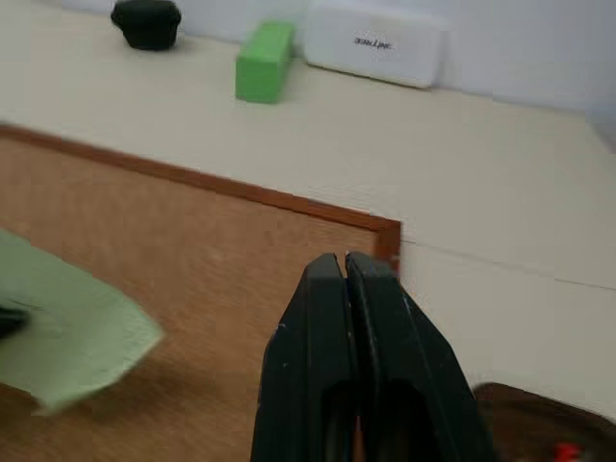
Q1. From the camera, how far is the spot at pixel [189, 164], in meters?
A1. 0.314 m

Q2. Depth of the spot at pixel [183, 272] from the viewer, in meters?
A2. 0.225 m

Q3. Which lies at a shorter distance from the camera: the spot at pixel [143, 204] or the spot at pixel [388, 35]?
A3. the spot at pixel [143, 204]

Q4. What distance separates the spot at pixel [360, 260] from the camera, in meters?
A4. 0.086 m

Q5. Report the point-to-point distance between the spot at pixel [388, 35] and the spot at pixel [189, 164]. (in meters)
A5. 0.338 m

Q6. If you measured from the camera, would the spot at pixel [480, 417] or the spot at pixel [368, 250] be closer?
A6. the spot at pixel [480, 417]

